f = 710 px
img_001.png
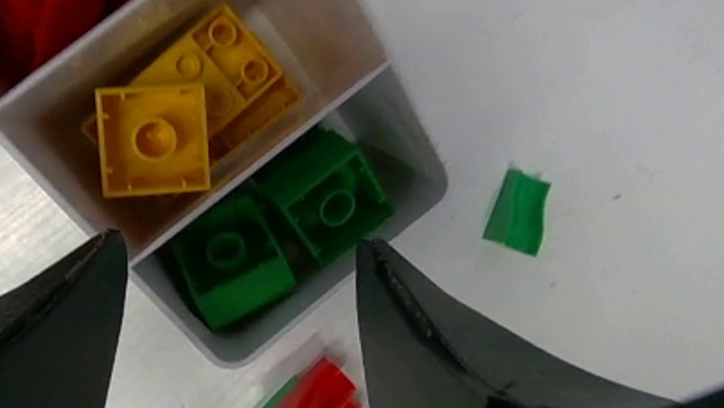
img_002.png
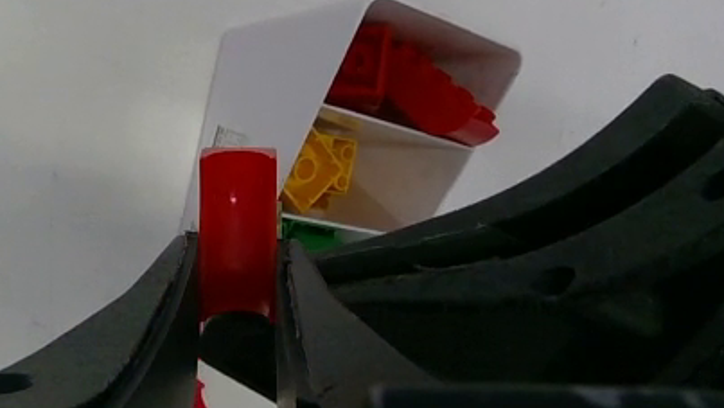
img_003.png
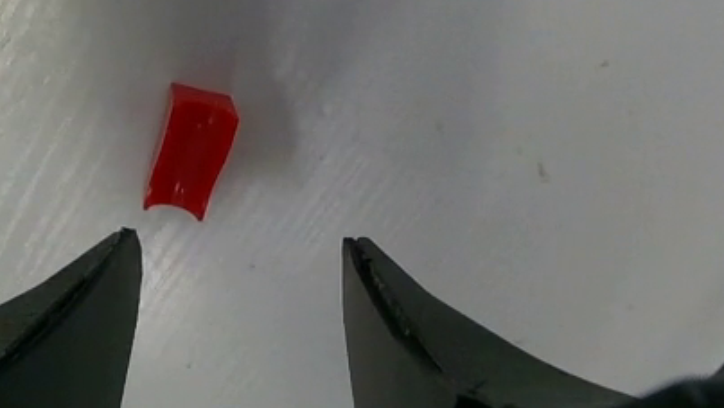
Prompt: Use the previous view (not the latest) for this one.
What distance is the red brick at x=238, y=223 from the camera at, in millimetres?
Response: 142

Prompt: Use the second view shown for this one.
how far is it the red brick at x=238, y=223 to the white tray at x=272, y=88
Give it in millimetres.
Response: 198

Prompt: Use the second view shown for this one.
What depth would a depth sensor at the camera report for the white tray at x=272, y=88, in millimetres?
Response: 334

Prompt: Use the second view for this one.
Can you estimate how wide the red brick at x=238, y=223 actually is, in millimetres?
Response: 16

